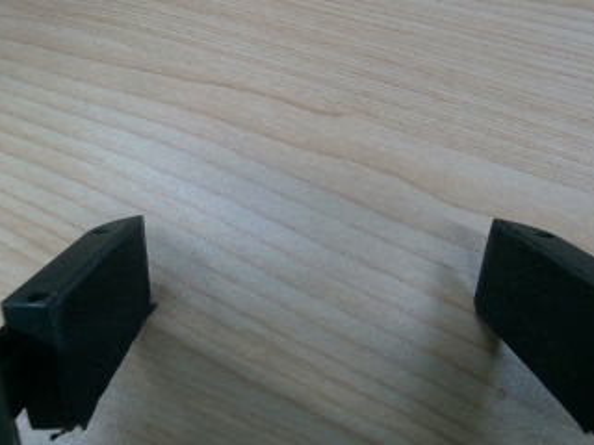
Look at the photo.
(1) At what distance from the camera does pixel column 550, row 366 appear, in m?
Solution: About 0.073 meters.
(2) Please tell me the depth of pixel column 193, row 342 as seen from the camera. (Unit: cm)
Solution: 9.6 centimeters or so.
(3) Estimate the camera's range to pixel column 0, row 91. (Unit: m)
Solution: I'd say 0.129 meters.
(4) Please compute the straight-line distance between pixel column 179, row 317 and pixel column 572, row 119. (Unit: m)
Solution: Looks like 0.135 meters.
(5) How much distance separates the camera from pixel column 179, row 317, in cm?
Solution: 9.8 centimeters, roughly.
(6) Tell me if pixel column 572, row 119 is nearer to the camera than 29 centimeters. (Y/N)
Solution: Y
